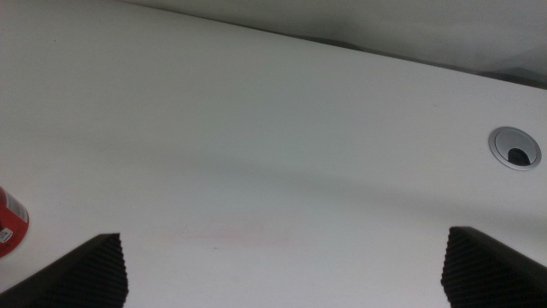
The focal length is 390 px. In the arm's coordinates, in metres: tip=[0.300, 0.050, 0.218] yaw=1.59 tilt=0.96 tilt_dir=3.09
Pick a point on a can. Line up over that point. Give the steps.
Can: pixel (14, 214)
Spot straight below the gripper: below the image
Offset right in the image ≈ -0.204 m
Offset up in the image ≈ 0.101 m
Image right, in the arm's axes = (cos(yaw), sin(yaw)) = (cos(1.59), sin(1.59)) = (-0.019, 1.000)
Image up, in the arm's axes = (-sin(yaw), cos(yaw)) = (-1.000, -0.019)
Move = offset right · image right + offset up · image up = -0.204 · (-0.019, 1.000) + 0.101 · (-1.000, -0.019) = (-0.097, -0.206) m
Goal = tip + move = (0.300, 0.050) + (-0.097, -0.206) = (0.203, -0.156) m
Length of the move = √((-0.097)² + (-0.206)²) = 0.228 m
Lined up to begin with (within 0.02 m)? 0.228 ≥ 0.02, so no
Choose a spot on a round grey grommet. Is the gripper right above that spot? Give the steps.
Round grey grommet: pixel (515, 150)
Spot straight below the gripper: below the image
Offset right in the image ≈ 0.275 m
Offset up in the image ≈ 0.204 m
Image right, in the arm's axes = (cos(yaw), sin(yaw)) = (cos(1.59), sin(1.59)) = (-0.019, 1.000)
Image up, in the arm's axes = (-sin(yaw), cos(yaw)) = (-1.000, -0.019)
Move = offset right · image right + offset up · image up = 0.275 · (-0.019, 1.000) + 0.204 · (-1.000, -0.019) = (-0.209, 0.271) m
Goal = tip + move = (0.300, 0.050) + (-0.209, 0.271) = (0.091, 0.321) m
Length of the move = √((-0.209)² + 0.271²) = 0.342 m
Lined up (within 0.02 m)? 0.342 ≥ 0.02, so no
